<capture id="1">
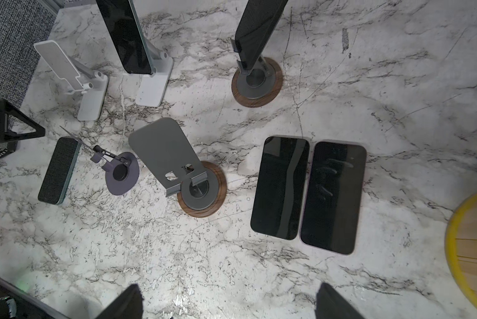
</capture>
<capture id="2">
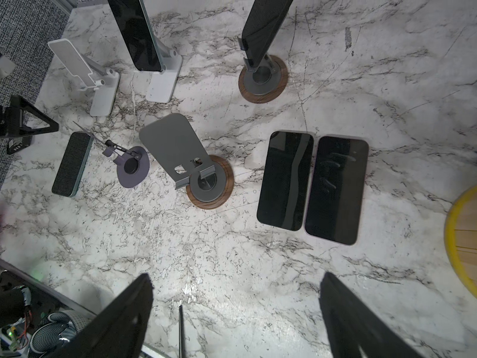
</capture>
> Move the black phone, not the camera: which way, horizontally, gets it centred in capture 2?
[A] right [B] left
[A] right
